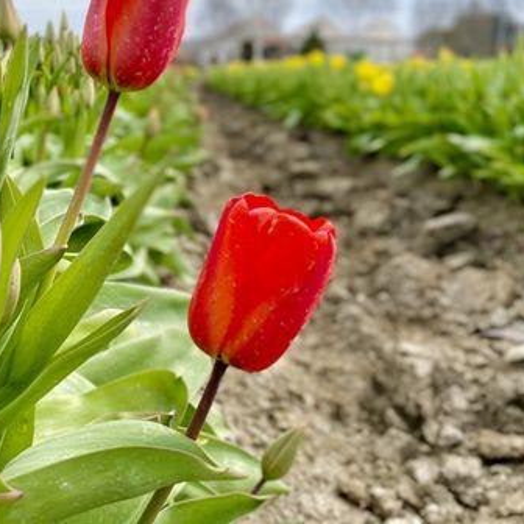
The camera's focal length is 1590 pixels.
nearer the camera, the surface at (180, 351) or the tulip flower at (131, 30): The tulip flower at (131, 30)
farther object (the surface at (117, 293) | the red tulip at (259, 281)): The surface at (117, 293)
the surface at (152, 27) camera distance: 63.5 cm
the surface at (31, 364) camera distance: 66.5 cm
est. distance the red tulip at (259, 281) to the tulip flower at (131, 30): 11.3 cm
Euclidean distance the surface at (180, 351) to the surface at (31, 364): 28.2 cm
